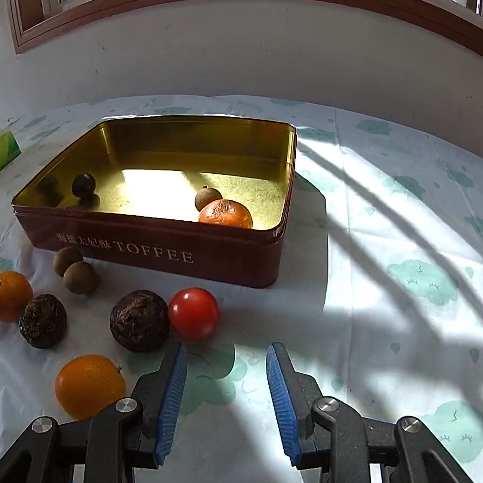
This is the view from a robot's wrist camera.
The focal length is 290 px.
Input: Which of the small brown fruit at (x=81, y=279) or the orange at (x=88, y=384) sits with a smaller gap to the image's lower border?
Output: The orange
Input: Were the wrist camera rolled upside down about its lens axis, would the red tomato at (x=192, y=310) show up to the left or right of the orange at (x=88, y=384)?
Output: Left
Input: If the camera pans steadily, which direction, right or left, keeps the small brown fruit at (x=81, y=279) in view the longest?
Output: Left
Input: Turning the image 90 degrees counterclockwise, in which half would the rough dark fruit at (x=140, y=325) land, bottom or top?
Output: Bottom
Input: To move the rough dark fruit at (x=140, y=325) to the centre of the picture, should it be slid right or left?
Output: Right
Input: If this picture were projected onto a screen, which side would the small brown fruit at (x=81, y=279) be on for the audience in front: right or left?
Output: Left
